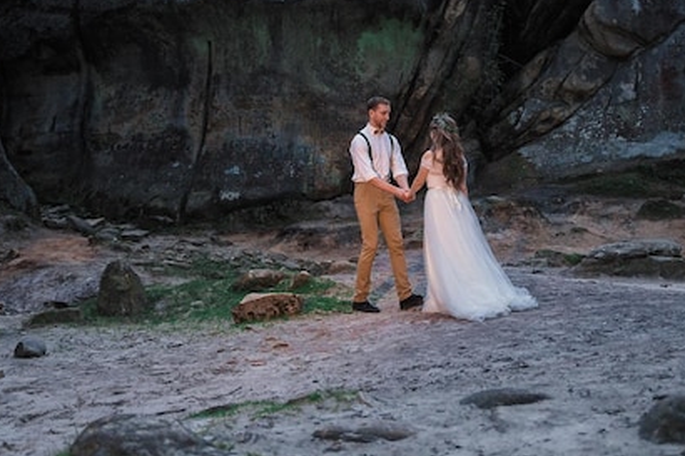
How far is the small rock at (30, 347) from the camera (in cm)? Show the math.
Edges: (13, 349), (47, 349)
Actual size ≈ 28.8 cm
Apparent size = 47 - 13 = 34 px
Focal length ≈ 880 px
Depth = focal length * actual size / apparent size = 880 * 28.8 / 34 = 745.4 cm
